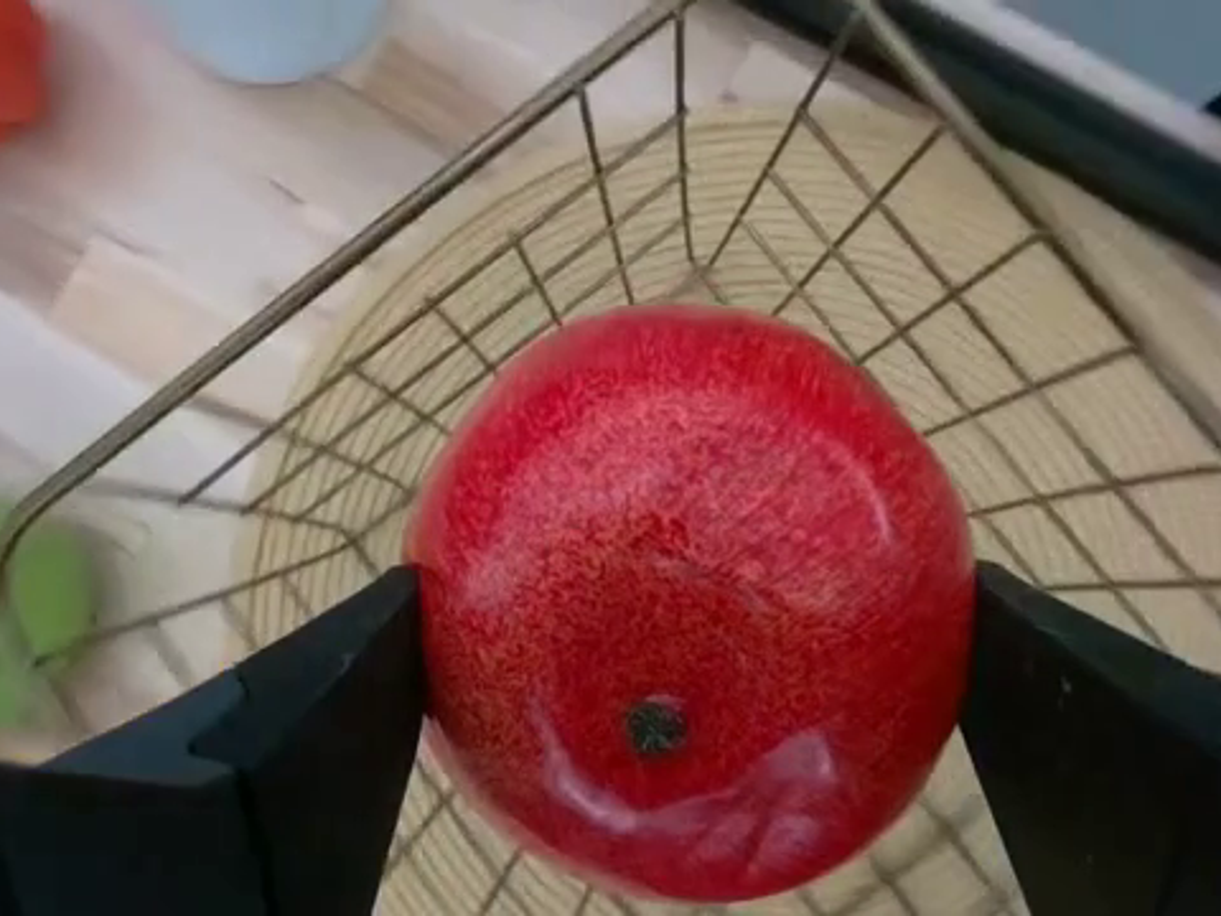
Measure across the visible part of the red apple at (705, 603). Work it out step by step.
Real size ≈ 6.1 cm
Endpoints: (423, 603), (970, 603)
Size in pixels = 970 - 423 = 547 px
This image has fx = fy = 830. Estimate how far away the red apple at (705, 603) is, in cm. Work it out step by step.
Distance from the camera = focal length * real size / size in pixels = 830 * 6.1 / 547 = 9.3 cm
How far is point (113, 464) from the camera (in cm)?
29.7
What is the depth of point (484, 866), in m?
0.28
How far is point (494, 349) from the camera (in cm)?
29.1
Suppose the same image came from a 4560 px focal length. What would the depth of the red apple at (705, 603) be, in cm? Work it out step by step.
Distance from the camera = focal length * real size / size in pixels = 4560 * 6.1 / 547 = 50.9 cm
